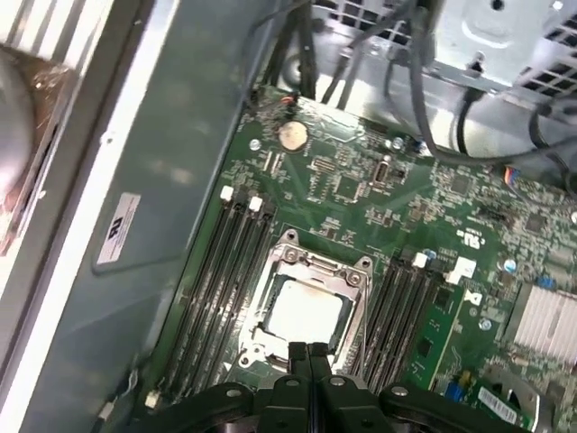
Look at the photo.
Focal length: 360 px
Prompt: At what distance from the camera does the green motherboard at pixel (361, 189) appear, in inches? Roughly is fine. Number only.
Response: 10

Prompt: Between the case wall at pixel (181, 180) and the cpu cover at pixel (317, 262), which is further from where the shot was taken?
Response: cpu cover

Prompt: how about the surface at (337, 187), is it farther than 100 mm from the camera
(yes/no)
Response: yes

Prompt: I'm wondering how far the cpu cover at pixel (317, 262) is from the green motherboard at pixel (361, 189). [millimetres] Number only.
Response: 59

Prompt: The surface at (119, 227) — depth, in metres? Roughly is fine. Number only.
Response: 0.15

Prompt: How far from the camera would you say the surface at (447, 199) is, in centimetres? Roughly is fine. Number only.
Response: 25

